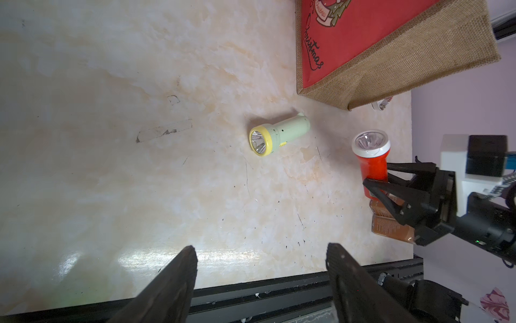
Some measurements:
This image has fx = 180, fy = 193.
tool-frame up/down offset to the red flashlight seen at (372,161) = Down by 3.6 cm
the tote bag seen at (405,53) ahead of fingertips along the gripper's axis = 26.6 cm
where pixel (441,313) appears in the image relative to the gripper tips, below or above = Below
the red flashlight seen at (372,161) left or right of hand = Right
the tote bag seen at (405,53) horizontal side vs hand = Right
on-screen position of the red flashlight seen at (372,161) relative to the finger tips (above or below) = Above
